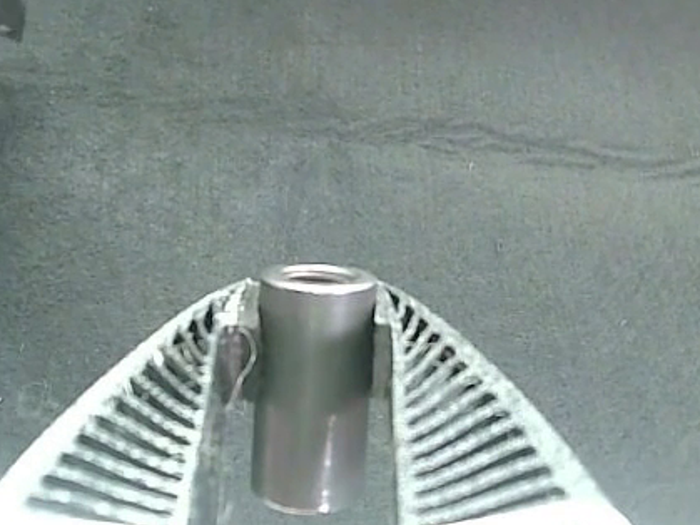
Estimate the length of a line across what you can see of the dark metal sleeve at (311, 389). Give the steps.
Physical size ≈ 1.9 cm
Edge pixels: (259, 387), (370, 392)
Size in the image = √((370 - 259)² + (392 - 387)²) = 111 px
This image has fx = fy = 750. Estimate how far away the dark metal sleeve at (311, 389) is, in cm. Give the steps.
Distance = focal length × physical size / size in the image = 750 × 1.9 / 111 = 12.8 cm
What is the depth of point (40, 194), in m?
0.267
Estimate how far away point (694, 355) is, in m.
0.340
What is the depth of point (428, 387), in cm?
10.5
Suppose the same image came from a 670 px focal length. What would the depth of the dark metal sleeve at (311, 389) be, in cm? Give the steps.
Distance = focal length × physical size / size in the image = 670 × 1.9 / 111 = 11.5 cm
